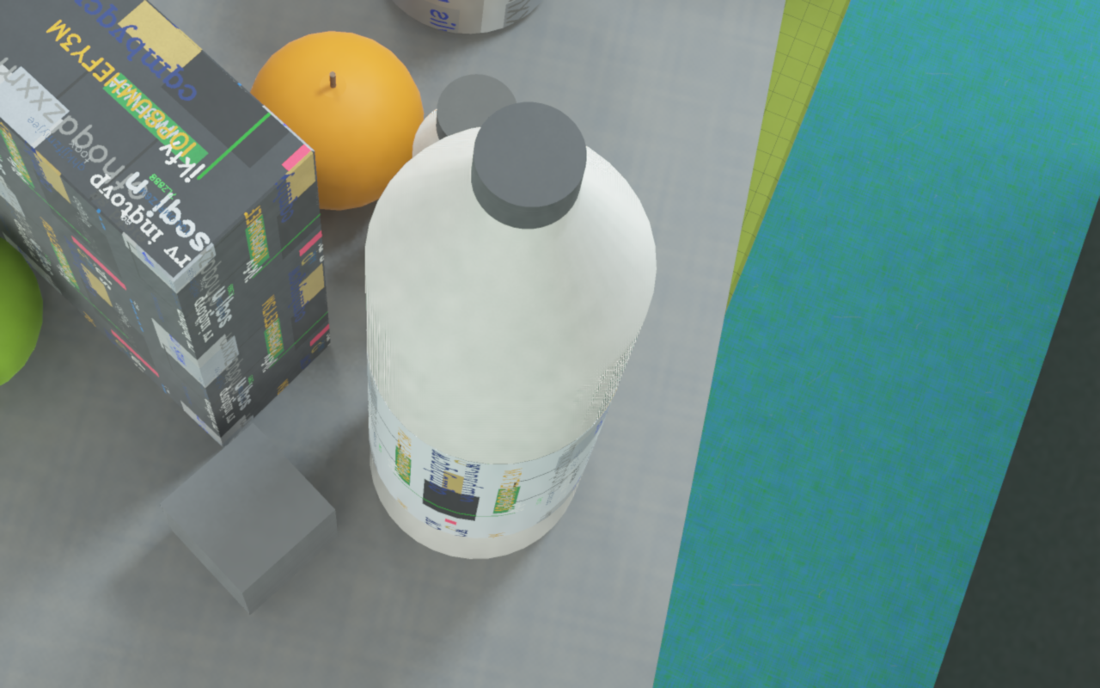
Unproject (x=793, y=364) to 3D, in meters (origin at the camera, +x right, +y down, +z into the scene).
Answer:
(0.210, 0.017, 1.669)

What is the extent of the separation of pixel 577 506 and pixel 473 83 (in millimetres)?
188

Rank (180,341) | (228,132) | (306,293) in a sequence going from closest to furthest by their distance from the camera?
(228,132), (180,341), (306,293)

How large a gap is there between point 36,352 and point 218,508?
0.12 metres

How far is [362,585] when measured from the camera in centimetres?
78.3

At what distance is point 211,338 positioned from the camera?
67.7 cm

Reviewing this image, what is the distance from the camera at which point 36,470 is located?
0.79 metres

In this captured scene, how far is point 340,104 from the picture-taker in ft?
2.54

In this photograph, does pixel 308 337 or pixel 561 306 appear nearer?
pixel 561 306

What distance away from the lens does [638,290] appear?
574 millimetres

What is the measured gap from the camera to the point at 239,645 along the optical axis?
0.77m

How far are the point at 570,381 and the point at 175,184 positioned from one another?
146 millimetres

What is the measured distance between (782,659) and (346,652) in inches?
34.22

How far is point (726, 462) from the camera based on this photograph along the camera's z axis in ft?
5.37

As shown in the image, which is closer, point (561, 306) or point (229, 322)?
point (561, 306)

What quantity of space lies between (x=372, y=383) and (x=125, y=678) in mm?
191

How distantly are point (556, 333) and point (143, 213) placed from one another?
0.480ft

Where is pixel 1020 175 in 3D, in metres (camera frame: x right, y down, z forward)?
(0.423, -0.152, 1.742)

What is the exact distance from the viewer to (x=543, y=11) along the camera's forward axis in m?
0.87

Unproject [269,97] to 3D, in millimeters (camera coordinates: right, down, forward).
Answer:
(-113, -99, 781)

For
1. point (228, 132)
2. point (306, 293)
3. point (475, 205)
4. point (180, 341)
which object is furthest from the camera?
point (306, 293)

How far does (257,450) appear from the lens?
74.8cm

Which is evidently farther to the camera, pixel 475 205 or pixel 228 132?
pixel 228 132
